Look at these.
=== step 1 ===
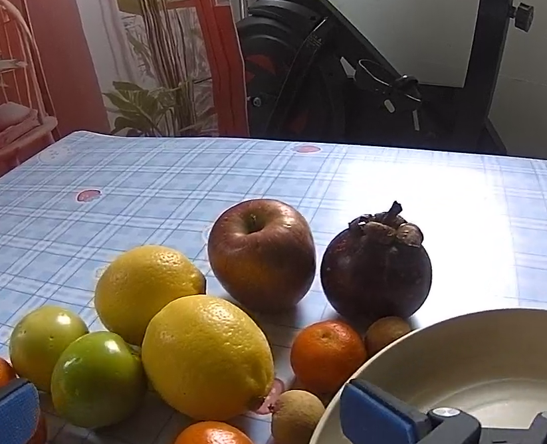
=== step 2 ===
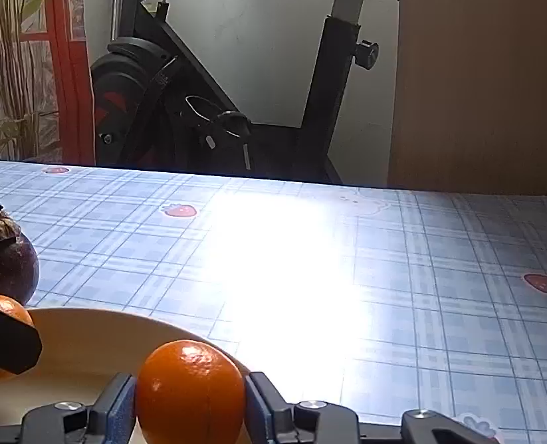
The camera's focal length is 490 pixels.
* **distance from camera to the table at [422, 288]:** 0.290m
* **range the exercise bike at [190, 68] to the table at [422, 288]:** 0.933m
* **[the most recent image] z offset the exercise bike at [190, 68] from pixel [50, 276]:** 0.808m
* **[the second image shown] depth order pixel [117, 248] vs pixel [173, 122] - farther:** pixel [173, 122]
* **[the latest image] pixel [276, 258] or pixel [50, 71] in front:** pixel [276, 258]
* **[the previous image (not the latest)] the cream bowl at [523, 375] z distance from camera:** 0.216m
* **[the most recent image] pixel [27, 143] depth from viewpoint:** 1.054m
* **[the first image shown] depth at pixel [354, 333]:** 0.230m
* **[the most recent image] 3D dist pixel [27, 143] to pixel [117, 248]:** 0.894m
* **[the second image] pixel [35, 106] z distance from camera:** 1.045m
